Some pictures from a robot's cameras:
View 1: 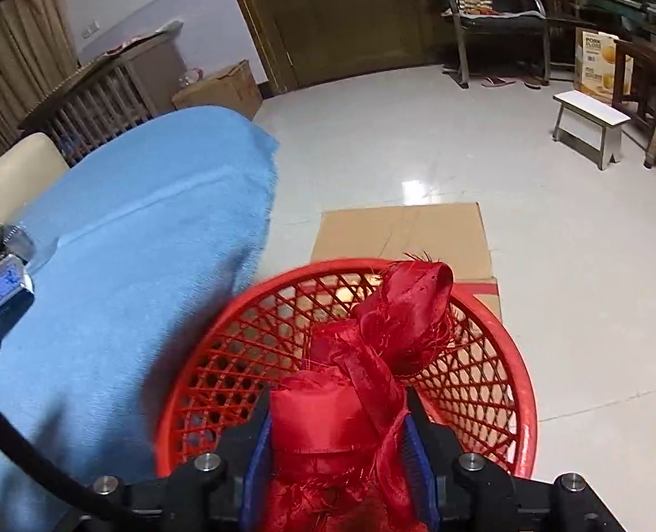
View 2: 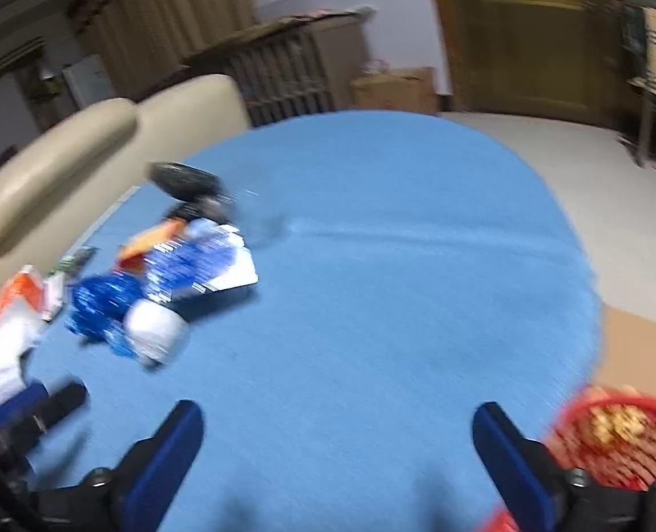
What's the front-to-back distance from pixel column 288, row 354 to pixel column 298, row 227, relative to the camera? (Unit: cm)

13.0

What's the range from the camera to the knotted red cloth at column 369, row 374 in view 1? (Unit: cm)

10.1

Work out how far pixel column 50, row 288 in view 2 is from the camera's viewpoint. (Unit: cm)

45.8

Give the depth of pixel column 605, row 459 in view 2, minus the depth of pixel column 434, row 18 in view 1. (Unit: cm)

-173.4

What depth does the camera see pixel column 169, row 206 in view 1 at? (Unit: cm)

32.8

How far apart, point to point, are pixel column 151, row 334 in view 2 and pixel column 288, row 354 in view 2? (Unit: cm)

11.7

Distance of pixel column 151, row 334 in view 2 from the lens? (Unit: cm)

25.8

